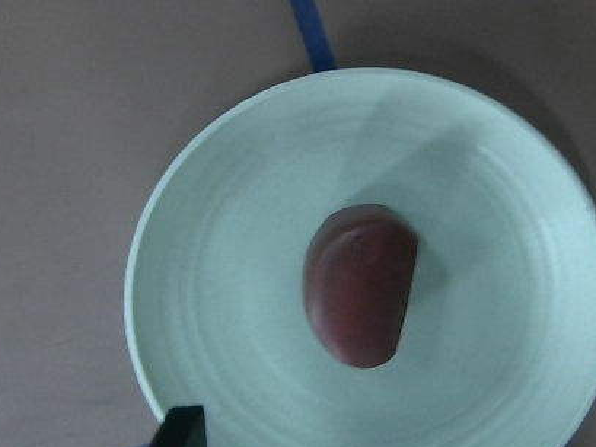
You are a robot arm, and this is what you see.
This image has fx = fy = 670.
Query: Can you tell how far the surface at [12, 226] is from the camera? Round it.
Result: It's roughly 31 cm from the lens.
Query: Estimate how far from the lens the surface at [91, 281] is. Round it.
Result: 31 cm from the camera.
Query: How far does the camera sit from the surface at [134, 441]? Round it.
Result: Somewhere near 32 cm.
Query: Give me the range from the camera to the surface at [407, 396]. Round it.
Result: It's roughly 31 cm from the lens.
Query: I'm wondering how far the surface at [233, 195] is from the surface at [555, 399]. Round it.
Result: I'd say 16 cm.
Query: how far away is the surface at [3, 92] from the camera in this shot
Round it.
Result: Somewhere near 29 cm.
